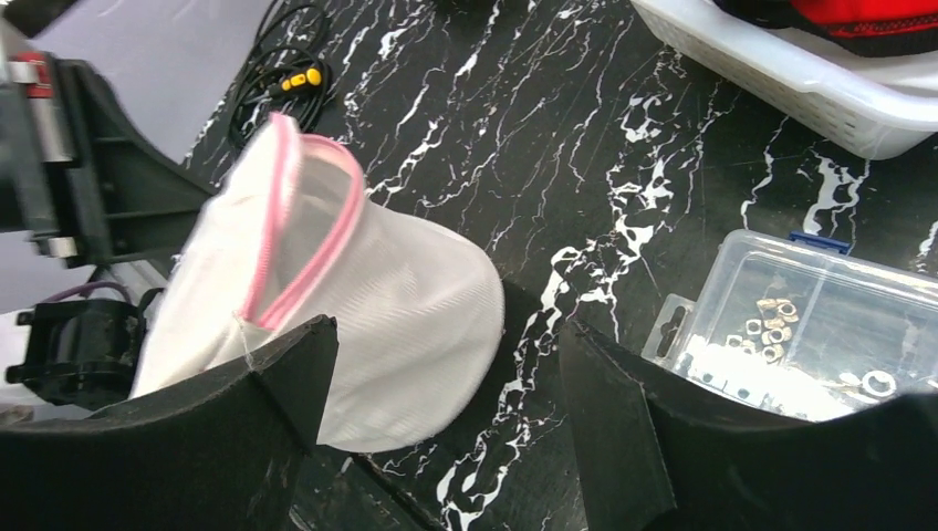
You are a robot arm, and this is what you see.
- Suppose the picture is rotated 270 degrees counterclockwise. Is the white basket @ x=854, y=99 then in the top or bottom half?
- Bottom
- Where would the laundry bag @ x=298, y=253 land, top or bottom, once the image is given a quarter-turn clockwise?
- Top
